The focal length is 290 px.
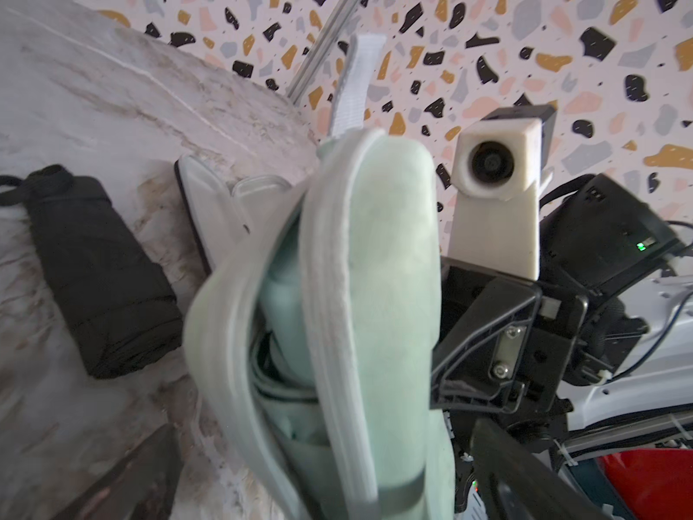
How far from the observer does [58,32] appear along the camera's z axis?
1.103 feet

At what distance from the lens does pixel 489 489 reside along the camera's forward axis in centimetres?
8.5

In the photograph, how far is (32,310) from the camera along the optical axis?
17.9 cm

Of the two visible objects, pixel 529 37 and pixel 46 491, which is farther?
pixel 529 37

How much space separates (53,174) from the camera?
0.206 metres

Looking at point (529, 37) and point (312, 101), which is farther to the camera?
point (312, 101)

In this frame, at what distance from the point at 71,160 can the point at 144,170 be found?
0.063 m

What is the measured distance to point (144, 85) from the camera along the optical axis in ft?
1.288

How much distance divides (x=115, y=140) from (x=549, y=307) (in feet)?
1.352

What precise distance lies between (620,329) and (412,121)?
22.73 inches

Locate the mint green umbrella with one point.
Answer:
(281, 287)

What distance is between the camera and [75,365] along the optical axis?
179 mm

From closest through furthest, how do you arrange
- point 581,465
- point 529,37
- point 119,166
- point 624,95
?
point 119,166 < point 624,95 < point 529,37 < point 581,465

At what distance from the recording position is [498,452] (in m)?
0.081

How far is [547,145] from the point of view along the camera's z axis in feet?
0.481

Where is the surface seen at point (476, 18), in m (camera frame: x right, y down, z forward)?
(0.256, -0.450, 0.620)

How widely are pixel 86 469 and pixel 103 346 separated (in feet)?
0.214

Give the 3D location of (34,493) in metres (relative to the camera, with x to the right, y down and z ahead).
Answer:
(-0.165, 0.115, 0.138)
